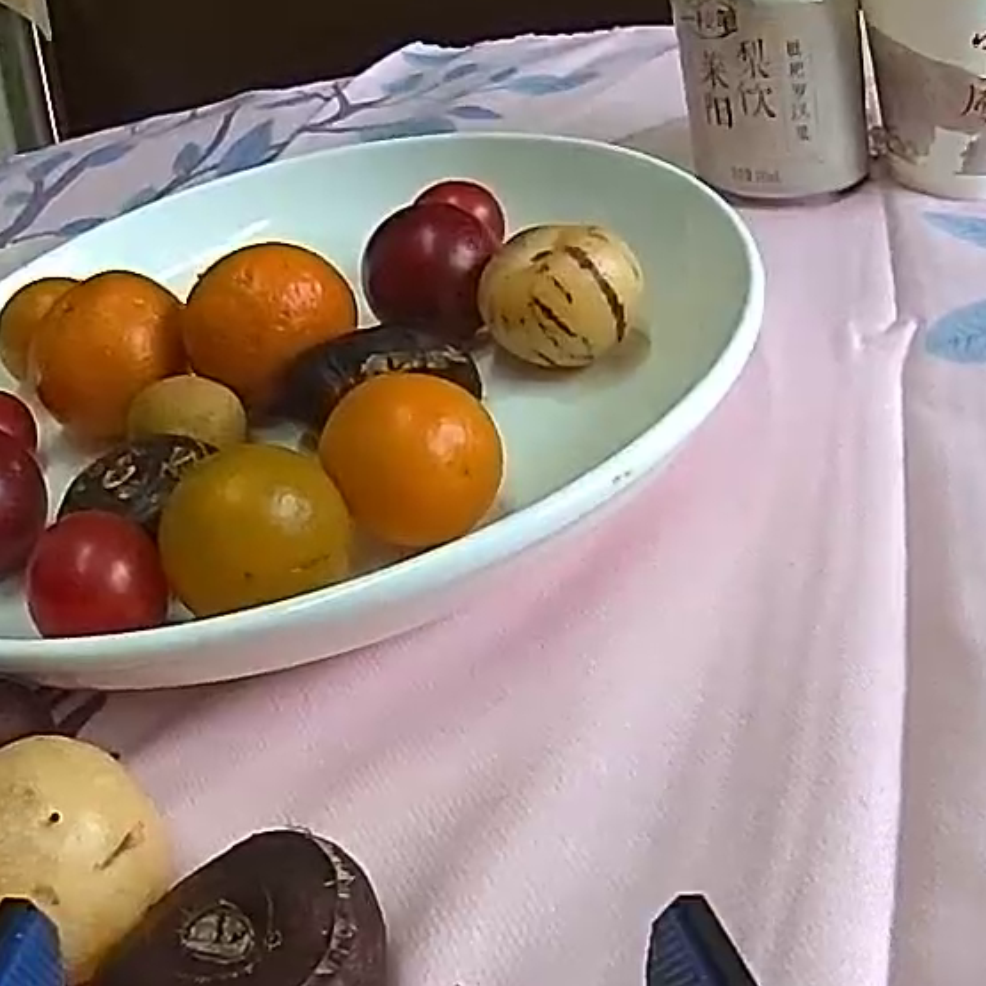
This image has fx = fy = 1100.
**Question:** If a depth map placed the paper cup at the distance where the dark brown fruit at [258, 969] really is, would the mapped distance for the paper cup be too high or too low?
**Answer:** too low

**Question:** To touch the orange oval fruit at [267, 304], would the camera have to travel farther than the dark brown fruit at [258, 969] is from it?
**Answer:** yes

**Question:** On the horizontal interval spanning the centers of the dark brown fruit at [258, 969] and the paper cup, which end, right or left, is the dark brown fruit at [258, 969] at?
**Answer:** left

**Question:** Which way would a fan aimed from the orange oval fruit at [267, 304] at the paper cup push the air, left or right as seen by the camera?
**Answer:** right

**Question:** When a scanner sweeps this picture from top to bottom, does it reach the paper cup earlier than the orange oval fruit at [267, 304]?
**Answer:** yes

